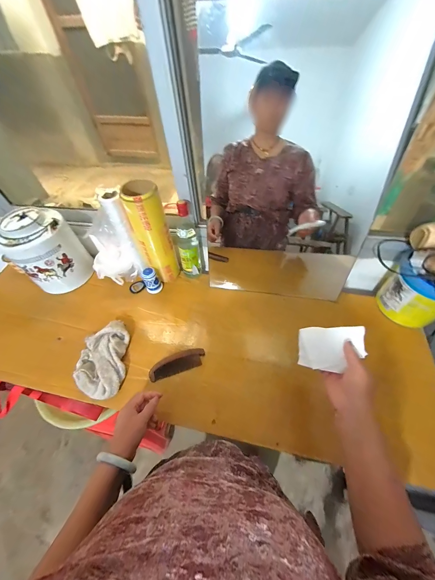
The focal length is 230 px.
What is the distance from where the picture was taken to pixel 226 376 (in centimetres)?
58.5

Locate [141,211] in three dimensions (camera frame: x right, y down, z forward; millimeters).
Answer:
(-187, -192, 558)

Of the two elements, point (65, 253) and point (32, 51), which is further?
point (32, 51)

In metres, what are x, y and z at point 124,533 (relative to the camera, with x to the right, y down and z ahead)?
(-0.092, 0.240, 0.225)

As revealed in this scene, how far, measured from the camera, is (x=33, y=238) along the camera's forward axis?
618mm

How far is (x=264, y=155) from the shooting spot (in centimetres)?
102.2

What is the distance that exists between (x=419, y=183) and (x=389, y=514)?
2.480ft

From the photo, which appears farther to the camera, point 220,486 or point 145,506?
point 220,486

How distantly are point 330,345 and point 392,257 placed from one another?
0.397 meters

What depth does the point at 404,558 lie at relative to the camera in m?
0.275

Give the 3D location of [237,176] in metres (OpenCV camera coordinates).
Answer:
(0.091, -0.526, 1.053)

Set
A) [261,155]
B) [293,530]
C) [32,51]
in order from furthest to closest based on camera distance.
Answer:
1. [32,51]
2. [261,155]
3. [293,530]

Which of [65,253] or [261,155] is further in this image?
[261,155]

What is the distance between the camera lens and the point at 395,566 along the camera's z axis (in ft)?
0.878

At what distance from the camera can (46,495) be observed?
1.203 m

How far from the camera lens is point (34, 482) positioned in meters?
1.212

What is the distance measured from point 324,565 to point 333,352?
289 millimetres

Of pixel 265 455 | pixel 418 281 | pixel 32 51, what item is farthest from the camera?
pixel 32 51

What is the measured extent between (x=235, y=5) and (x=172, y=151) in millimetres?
2149

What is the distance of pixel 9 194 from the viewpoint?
0.785m

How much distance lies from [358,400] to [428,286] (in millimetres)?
371

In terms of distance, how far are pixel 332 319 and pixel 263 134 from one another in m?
0.824

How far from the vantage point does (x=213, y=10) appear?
1618 mm
